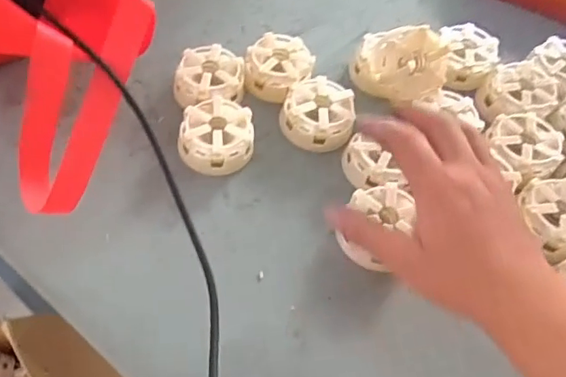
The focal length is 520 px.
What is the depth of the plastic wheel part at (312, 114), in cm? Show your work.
Opposite edges: (278, 114), (355, 114)
Real size ≈ 7.0 cm
Size in the image = 355 − 278 = 77 px
Depth = focal length × real size ÷ size in the image = 520 × 7.0 ÷ 77 = 47.3 cm
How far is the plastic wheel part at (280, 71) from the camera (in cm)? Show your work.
Opposite edges: (279, 33), (279, 103)
Real size ≈ 6.8 cm
Size in the image = 103 − 33 = 70 px
Depth = focal length × real size ÷ size in the image = 520 × 6.8 ÷ 70 = 50.5 cm
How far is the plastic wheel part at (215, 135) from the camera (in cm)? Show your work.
Opposite edges: (215, 95), (215, 176)
Real size ≈ 7.1 cm
Size in the image = 176 − 95 = 81 px
Depth = focal length × real size ÷ size in the image = 520 × 7.1 ÷ 81 = 45.6 cm
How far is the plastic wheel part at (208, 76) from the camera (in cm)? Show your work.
Opposite edges: (174, 76), (244, 76)
Real size ≈ 6.7 cm
Size in the image = 244 − 174 = 70 px
Depth = focal length × real size ÷ size in the image = 520 × 6.7 ÷ 70 = 49.8 cm
